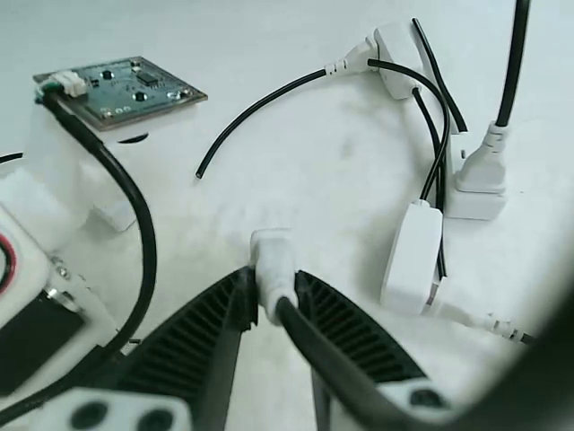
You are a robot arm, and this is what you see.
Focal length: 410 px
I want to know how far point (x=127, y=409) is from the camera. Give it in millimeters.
Around 71 mm.
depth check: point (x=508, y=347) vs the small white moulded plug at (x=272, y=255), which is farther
My answer is point (x=508, y=347).
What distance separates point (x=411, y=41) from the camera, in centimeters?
Close to 26.9 cm.
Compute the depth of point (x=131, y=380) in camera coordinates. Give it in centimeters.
About 8.1 cm.
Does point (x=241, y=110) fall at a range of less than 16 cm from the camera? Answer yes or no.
No.
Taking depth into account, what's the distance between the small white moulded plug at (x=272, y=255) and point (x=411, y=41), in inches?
About 8.0 in apart.
